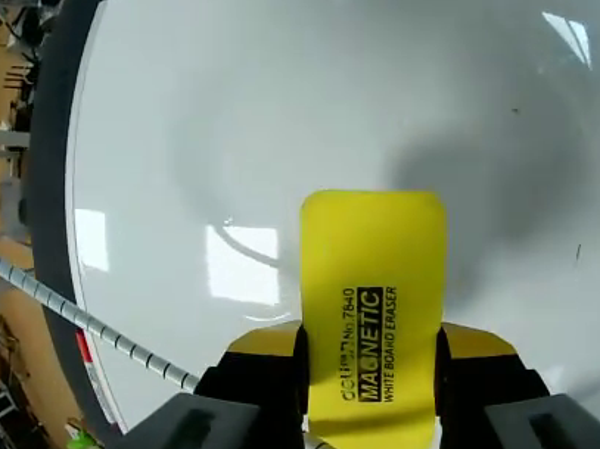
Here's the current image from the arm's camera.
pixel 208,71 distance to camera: 0.199 meters
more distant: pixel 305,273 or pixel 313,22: pixel 313,22
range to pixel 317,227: 0.096 meters
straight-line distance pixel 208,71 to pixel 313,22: 0.082 meters
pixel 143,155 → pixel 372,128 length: 0.175 meters
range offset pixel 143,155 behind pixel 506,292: 0.050 meters
